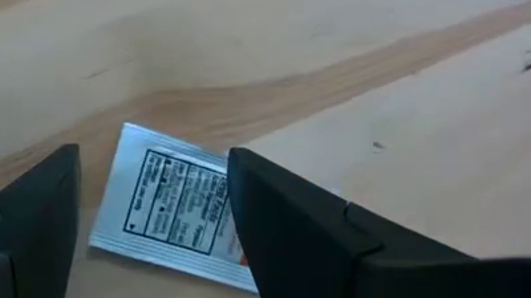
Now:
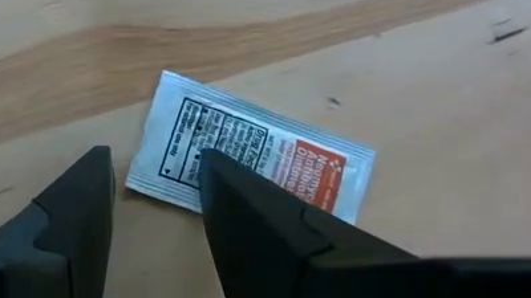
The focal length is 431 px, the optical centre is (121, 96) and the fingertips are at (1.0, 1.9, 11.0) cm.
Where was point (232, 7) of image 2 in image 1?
[272, 61]
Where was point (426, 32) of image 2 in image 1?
[462, 67]
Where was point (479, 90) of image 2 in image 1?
[517, 120]
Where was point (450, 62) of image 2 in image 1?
[486, 95]
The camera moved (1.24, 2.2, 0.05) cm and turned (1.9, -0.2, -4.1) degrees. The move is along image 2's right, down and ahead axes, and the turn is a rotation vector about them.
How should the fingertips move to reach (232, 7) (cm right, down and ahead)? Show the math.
Match in image 1: (272, 61)
Lens distortion: small
Without the rotation = (272, 61) rotated by (-1.9, 0.2, 4.1) degrees = (275, 86)
Parallax in y = 86 - 7 = 79 px
Pixels from centre = 86 - 96 = -10 px
Depth = (focal length · move down - pixels from centre · move ahead) / parallax = (431 · 2.2 - (-10) · 0.05) / 79 = (948.2 - (-0.5)) / 79 = 948.7 / 79 = 12.0 cm
Right of the camera = (x - centre x) · depth / focal length = (232 - 121) · 12.0 / 431 = 3.1 cm
Down from the camera = (y - centre y) · depth / focal length = (7 - 96) · 12.0 / 431 = -2.5 cm
From the fingertips = (right, down, depth) - fingertips = (3.1, -2.5, 12.0) - (1.0, 1.9, 11.0) = (2.1, -4.4, 1.0) cm
If I closed now, would that point be between the fingertips? no
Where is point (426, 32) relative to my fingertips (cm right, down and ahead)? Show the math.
Match in image 1: (462, 67)
Lens distortion: small
Without the rotation = (462, 67) rotated by (-1.9, 0.2, 4.1) degrees = (465, 106)
Parallax in y = 106 - 32 = 74 px
Pixels from centre = 106 - 96 = 10 px
Depth = (focal length · move down - pixels from centre · move ahead) / parallax = (431 · 2.2 - 10 · 0.05) / 74 = (948.2 - 0.5) / 74 = 947.7 / 74 = 12.8 cm
Right of the camera = (x - centre x) · depth / focal length = (426 - 121) · 12.8 / 431 = 9.1 cm
Down from the camera = (y - centre y) · depth / focal length = (32 - 96) · 12.8 / 431 = -1.9 cm
From the fingertips = (right, down, depth) - fingertips = (9.1, -1.9, 12.8) - (1.0, 1.9, 11.0) = (8.1, -3.8, 1.8) cm
If I closed now, would that point be between the fingertips? no
